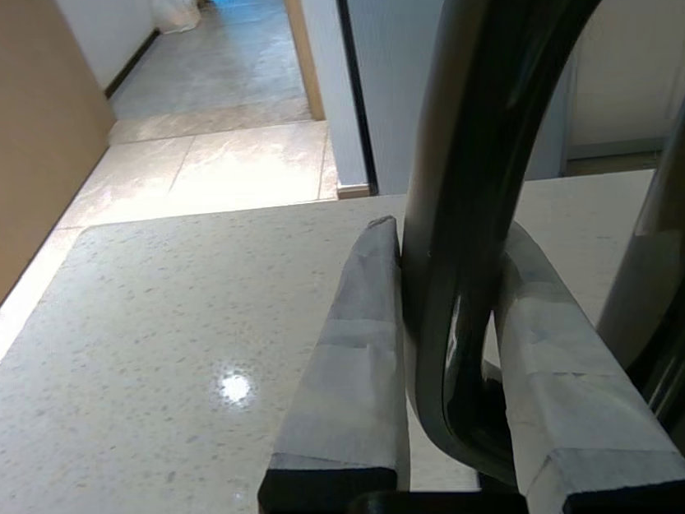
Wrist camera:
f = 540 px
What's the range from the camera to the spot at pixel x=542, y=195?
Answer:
16.3 inches.
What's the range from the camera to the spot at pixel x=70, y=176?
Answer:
93.5 inches.
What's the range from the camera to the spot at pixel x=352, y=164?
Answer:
73.3 inches.
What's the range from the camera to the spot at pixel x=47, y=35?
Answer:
91.9 inches.
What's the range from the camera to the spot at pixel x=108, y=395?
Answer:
13.3 inches.
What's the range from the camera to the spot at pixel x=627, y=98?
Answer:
59.2 inches.
